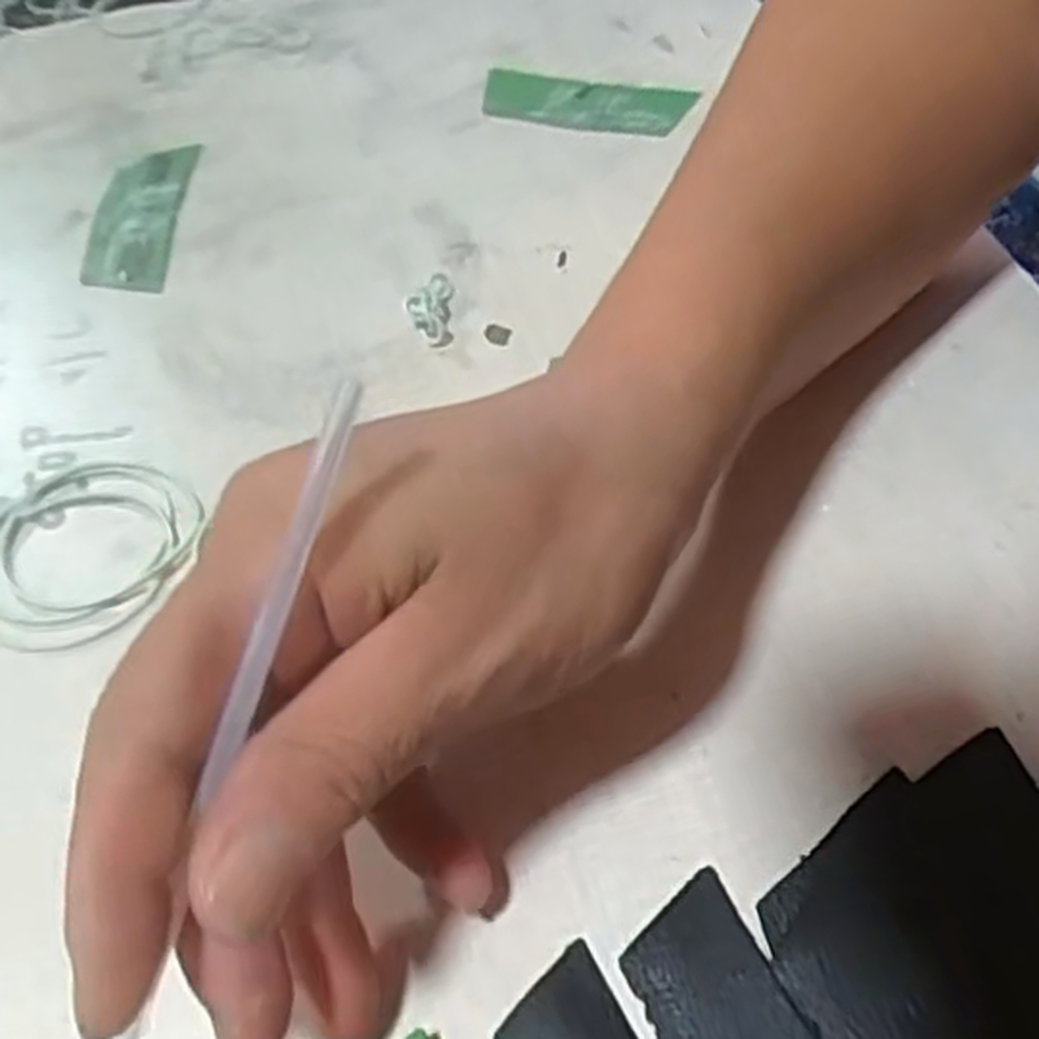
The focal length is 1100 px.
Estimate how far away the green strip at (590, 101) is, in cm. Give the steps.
Edge pixels: (483, 92), (684, 117)
Real size ~ 7.2 cm
Apparent size = sqrt((684 - 483)**2 + (117 - 92)**2) = 203 px
Distance from the camera = focal length * real size / apparent size = 1100 * 7.2 / 203 = 39.0 cm
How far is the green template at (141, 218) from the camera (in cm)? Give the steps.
Edge pixels: (157, 152), (119, 290)
Real size ~ 4.8 cm
Apparent size = sqrt((157 - 119)**2 + (290 - 152)**2) = 143 px
Distance from the camera = focal length * real size / apparent size = 1100 * 4.8 / 143 = 36.9 cm
